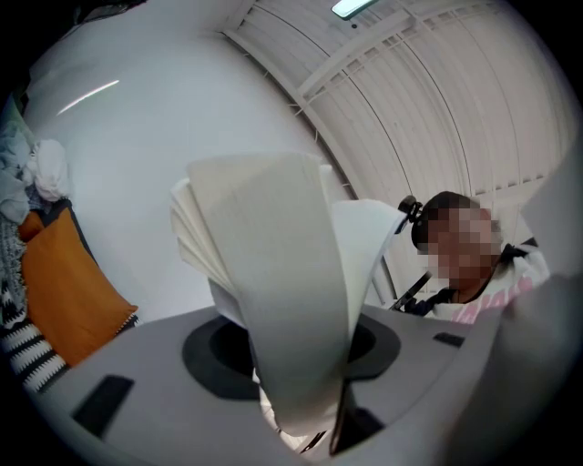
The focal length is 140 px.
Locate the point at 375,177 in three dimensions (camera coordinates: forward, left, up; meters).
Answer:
(0.931, -0.633, 0.417)

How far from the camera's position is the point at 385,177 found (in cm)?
93.1

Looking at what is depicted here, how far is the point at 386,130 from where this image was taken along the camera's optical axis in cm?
80.0

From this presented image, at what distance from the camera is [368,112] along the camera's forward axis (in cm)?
71.9

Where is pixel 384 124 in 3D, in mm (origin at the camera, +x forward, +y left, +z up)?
(778, -696, 817)

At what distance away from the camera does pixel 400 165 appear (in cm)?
94.7

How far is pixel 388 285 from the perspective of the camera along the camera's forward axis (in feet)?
4.805

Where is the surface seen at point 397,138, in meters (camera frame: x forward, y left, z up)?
(0.852, -0.862, 0.767)

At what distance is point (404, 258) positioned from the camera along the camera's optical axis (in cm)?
139.9

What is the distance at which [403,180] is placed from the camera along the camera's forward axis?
3.310 feet

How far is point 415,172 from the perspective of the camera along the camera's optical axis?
1.039 meters

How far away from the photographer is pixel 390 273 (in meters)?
1.375

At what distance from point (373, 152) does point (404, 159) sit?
0.436 m

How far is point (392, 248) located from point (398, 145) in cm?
96.9
